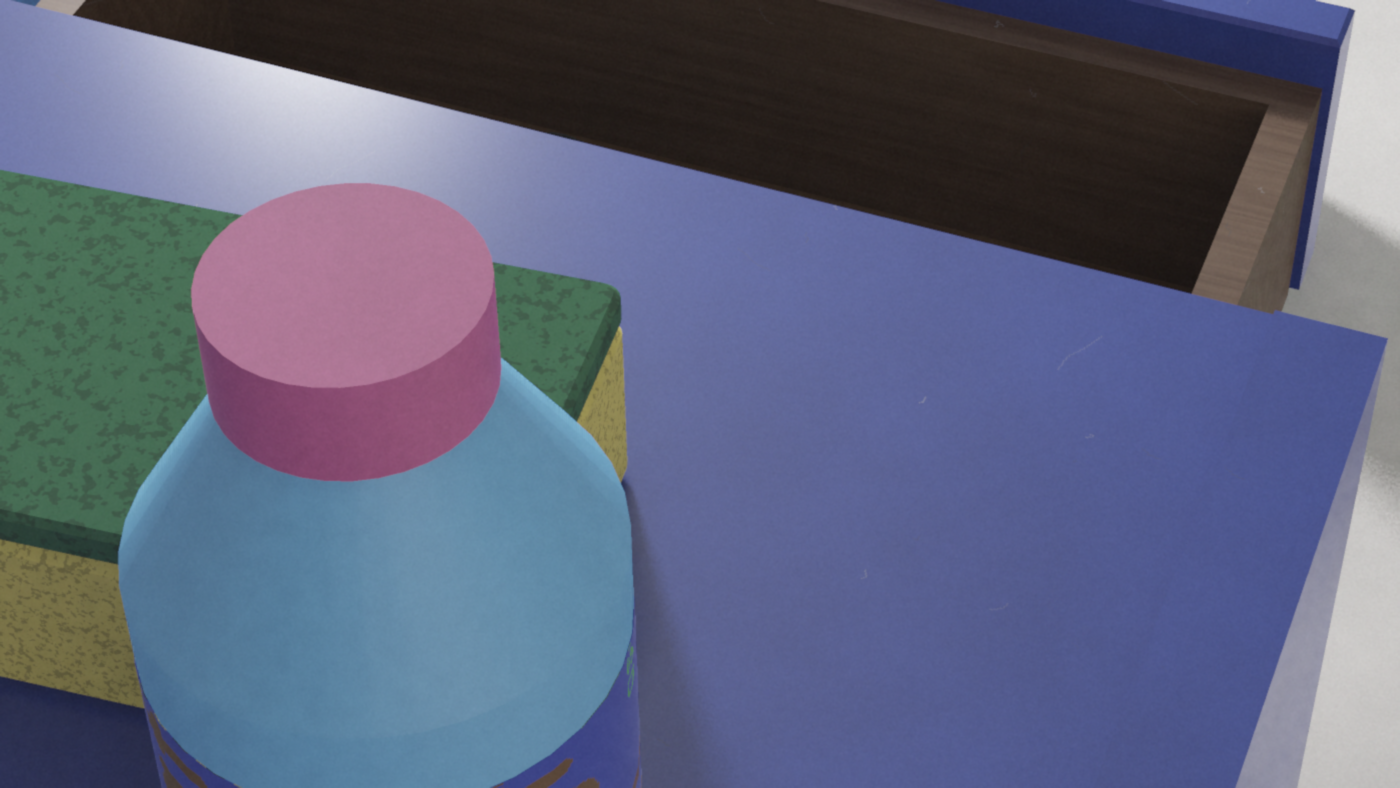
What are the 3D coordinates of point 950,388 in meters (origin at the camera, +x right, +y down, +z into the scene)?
(0.038, -0.001, 0.470)

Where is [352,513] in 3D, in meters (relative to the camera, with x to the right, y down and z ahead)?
(-0.035, 0.012, 0.308)

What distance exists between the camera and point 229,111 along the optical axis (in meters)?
0.519

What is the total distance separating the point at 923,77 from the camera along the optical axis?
0.592 m

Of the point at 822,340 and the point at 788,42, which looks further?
the point at 788,42

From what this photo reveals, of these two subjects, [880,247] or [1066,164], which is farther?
[1066,164]

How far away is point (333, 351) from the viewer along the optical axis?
29.9cm

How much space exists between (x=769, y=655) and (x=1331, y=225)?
37.7cm

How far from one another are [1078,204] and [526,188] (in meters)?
0.139

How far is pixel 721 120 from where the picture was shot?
0.619m

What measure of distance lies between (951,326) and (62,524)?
5.80 inches

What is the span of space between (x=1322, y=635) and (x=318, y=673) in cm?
24.4

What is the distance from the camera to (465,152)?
0.511 meters

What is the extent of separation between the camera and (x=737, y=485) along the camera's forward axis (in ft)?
1.496

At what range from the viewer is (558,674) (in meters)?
0.320

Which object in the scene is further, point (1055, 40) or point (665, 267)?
point (1055, 40)

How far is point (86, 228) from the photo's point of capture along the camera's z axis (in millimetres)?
443
